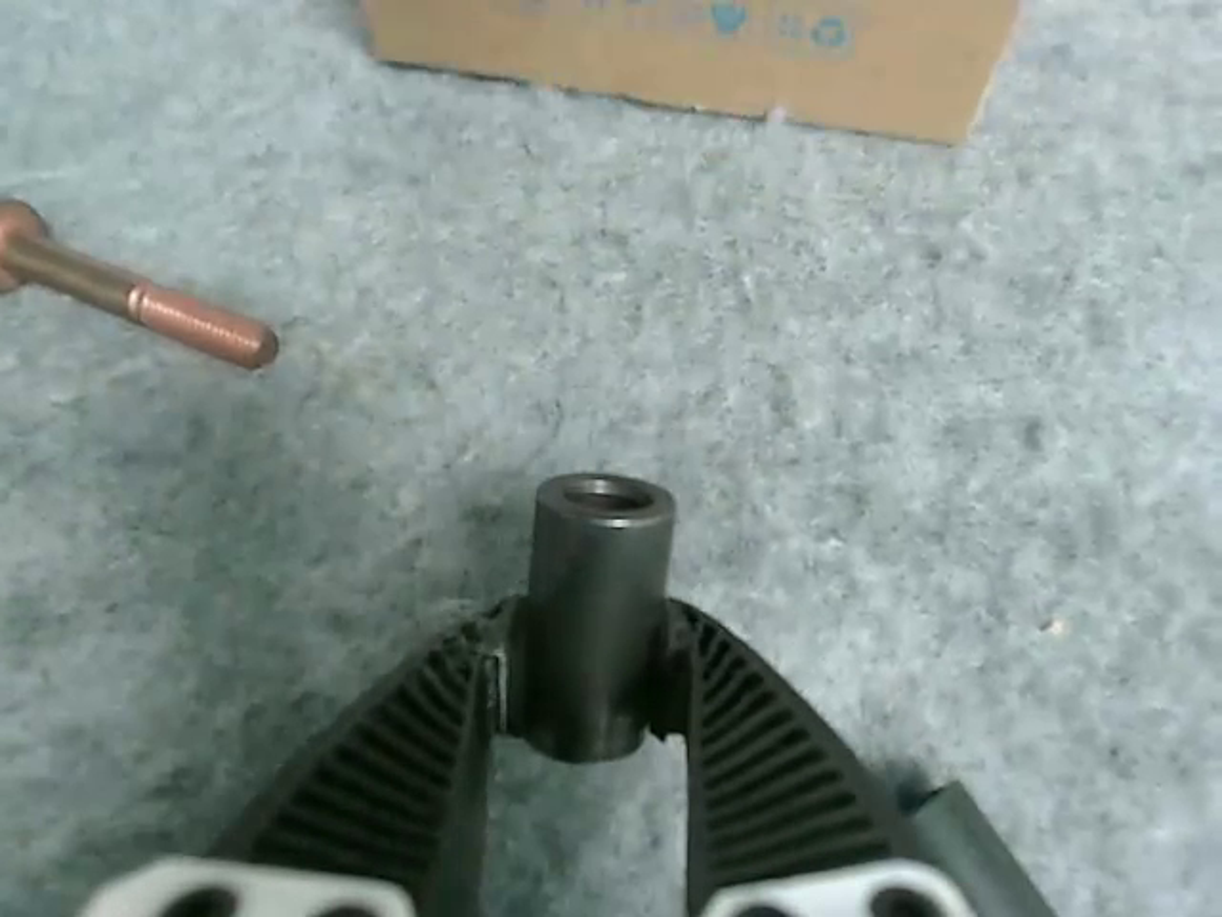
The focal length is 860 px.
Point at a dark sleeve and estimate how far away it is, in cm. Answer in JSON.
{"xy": [596, 608], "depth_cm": 10.9}
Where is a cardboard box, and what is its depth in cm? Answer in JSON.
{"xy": [690, 56], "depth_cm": 20.6}
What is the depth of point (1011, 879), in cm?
11.9
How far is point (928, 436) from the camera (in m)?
0.169
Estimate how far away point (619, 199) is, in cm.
20.4
